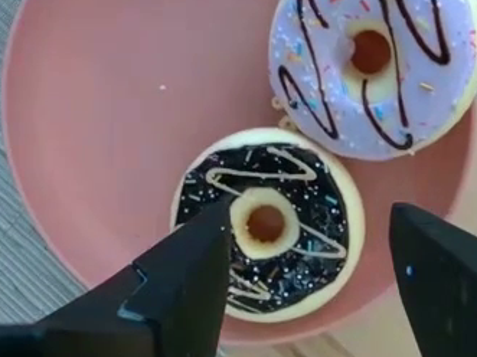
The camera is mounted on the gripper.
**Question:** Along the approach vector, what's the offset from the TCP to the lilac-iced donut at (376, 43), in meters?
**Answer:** 0.072 meters.

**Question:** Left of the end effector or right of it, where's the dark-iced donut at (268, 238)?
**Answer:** Left.

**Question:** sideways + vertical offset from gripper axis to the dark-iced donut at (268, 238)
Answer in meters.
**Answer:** Left 0.013 meters / down 0.039 meters.

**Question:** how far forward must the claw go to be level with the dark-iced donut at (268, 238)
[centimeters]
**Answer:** 6.0 centimeters.

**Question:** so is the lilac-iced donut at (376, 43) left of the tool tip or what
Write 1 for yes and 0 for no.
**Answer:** 0

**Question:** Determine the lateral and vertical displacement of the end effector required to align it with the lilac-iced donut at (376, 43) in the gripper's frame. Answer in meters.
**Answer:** Right 0.025 meters / up 0.032 meters.

